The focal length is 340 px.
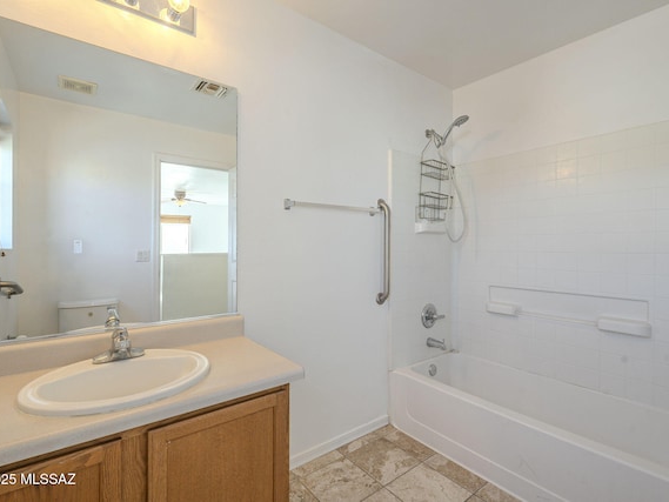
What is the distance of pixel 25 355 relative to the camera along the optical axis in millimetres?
1178

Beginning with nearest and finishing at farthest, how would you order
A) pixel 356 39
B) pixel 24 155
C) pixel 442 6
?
pixel 24 155 < pixel 442 6 < pixel 356 39

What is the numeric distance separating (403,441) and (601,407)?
1.16 m

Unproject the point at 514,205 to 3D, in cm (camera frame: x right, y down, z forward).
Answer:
(128, -33, 232)

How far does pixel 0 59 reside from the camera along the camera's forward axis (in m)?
1.20

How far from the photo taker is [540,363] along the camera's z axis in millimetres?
2172

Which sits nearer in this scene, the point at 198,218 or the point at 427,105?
the point at 198,218

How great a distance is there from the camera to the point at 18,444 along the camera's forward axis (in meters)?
0.74

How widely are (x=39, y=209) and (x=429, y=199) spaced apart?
2213 millimetres

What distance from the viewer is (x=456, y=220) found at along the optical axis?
2.69m

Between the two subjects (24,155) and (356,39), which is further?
(356,39)

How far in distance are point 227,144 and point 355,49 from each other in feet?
3.56

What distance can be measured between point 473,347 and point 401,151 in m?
1.58

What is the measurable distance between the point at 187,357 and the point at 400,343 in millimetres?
1479

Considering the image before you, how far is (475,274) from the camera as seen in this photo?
2548 millimetres

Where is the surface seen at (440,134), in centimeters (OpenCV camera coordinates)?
(85, -93, 263)

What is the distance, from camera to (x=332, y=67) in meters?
1.99

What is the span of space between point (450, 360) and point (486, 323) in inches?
15.4

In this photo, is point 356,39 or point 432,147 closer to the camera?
point 356,39

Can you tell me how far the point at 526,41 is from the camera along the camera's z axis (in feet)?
6.63

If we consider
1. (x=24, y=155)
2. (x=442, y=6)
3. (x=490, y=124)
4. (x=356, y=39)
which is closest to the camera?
(x=24, y=155)

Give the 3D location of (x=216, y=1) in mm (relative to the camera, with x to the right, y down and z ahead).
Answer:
(-536, -1145, 1564)

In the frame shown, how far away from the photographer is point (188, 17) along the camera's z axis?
149 cm
